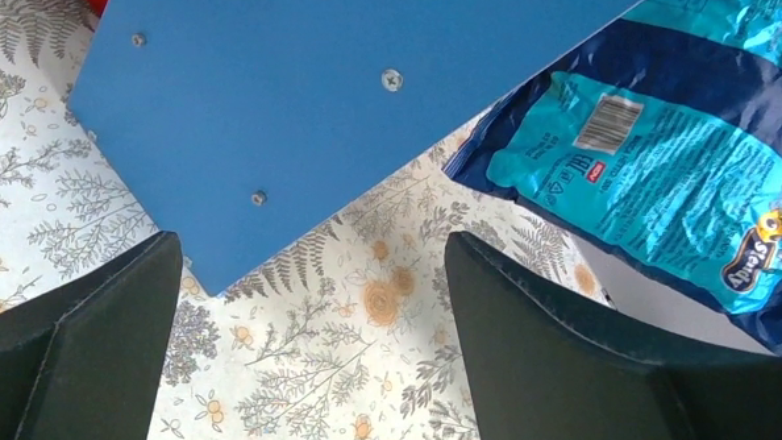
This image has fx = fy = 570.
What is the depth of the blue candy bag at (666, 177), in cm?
27.1
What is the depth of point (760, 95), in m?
0.26
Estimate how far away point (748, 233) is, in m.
0.26
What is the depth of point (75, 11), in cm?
50.9
